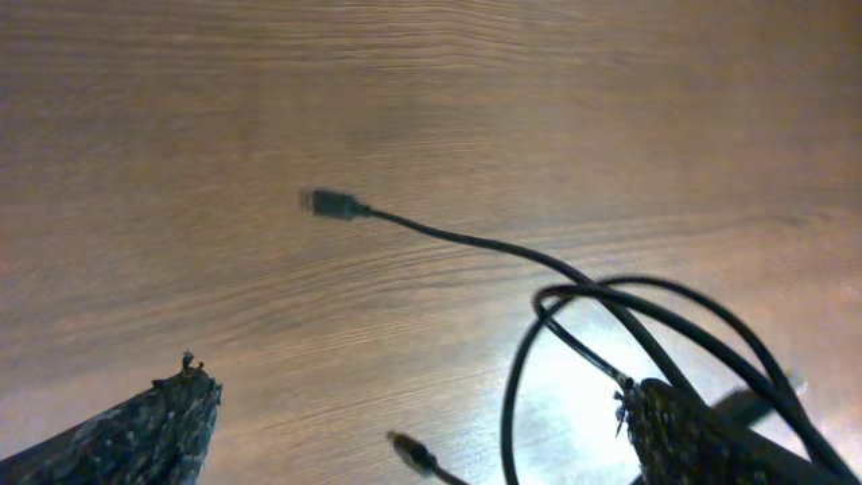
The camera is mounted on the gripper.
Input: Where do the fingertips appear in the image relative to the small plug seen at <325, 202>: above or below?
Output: In the image, the fingertips are below the small plug seen at <325, 202>.
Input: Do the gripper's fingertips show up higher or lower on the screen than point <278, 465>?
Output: In the shot, the gripper's fingertips appear higher than point <278, 465>.
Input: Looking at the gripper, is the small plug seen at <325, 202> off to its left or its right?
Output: Pretty sure it's left.
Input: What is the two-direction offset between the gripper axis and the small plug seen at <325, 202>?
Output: The gripper should go 7.2 centimeters left and 3.3 centimeters down.
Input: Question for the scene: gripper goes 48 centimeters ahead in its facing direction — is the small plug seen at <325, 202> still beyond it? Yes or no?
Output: No
